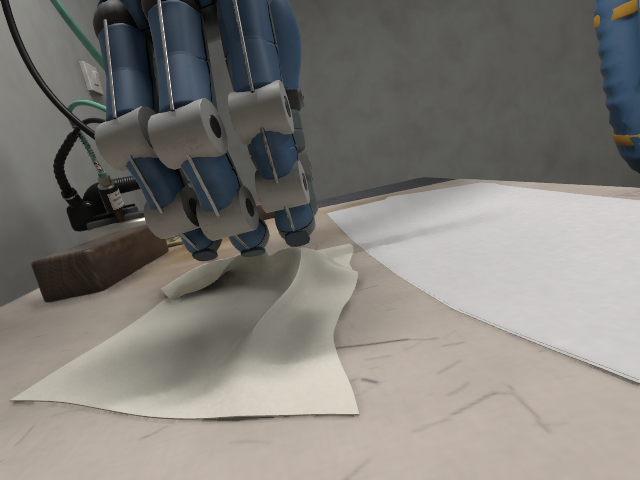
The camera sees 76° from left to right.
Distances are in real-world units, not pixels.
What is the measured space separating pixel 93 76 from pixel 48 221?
560 mm

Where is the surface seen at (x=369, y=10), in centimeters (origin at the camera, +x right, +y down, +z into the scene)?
(28.5, -132.1, 233.9)

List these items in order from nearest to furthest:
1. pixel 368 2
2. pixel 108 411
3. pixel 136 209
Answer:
pixel 108 411, pixel 136 209, pixel 368 2

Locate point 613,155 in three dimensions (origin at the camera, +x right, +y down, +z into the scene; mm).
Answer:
(1912, -550, 2646)

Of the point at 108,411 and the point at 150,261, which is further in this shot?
the point at 150,261

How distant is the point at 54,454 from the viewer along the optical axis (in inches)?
6.42

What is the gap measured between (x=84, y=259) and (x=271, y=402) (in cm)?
37.4

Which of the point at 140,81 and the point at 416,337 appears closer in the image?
the point at 416,337

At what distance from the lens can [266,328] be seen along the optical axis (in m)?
0.223

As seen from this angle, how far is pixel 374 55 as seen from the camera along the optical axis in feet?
7.823

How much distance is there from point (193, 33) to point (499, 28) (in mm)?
2755

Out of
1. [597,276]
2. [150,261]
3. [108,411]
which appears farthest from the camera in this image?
[150,261]

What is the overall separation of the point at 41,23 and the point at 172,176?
3.470 feet

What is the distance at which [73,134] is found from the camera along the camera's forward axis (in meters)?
0.628

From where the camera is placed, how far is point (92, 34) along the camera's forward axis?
4.157ft

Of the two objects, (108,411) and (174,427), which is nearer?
(174,427)

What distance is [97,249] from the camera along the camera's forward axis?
459 millimetres

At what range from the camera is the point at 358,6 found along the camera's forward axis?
7.643 ft

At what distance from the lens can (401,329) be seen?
0.675 ft

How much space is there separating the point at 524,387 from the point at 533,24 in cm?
293.8

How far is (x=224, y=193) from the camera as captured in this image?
8.23 inches

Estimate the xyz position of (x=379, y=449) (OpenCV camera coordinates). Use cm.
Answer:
(1.9, 6.6, 12.7)

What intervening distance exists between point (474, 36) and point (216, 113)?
8.806 feet
